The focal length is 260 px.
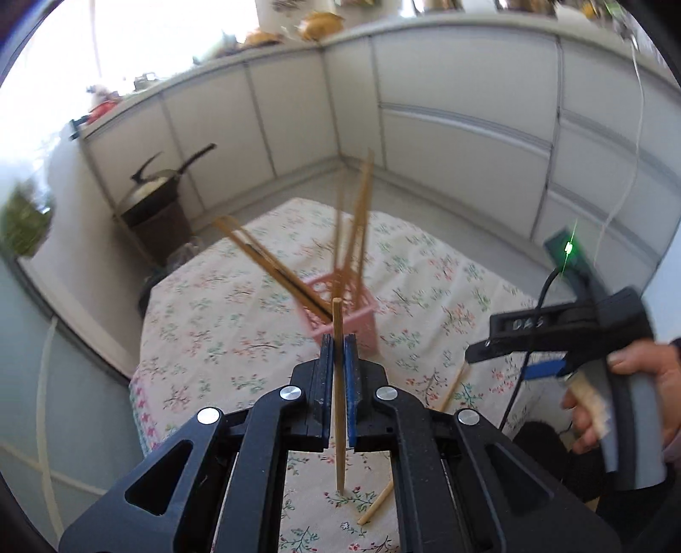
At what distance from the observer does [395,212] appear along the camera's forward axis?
103.4 centimetres

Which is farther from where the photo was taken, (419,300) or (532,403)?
(419,300)

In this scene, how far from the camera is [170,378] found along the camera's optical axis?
1.098 ft

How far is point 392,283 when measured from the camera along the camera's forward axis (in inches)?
16.22

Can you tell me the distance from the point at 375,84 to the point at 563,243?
1054mm

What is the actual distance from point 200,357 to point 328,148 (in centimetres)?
130.4

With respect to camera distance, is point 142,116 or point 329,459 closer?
point 329,459

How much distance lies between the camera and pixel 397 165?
106.6 cm

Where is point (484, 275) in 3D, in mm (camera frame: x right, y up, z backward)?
(238, 4, -390)

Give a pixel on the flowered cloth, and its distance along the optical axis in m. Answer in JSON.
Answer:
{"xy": [238, 323], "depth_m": 0.396}

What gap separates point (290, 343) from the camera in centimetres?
36.2

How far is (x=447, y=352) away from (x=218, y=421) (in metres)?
0.311

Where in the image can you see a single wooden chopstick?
(337, 383)

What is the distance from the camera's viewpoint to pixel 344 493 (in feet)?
0.686

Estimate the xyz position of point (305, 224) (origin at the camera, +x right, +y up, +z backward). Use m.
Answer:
(-0.076, 0.117, -0.562)

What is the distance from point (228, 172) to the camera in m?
1.111

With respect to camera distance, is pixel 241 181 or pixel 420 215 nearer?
pixel 420 215

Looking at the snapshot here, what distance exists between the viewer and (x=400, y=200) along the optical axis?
1.099 metres

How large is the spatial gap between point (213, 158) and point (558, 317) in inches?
51.05

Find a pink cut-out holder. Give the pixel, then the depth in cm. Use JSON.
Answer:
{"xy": [360, 327], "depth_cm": 27.7}
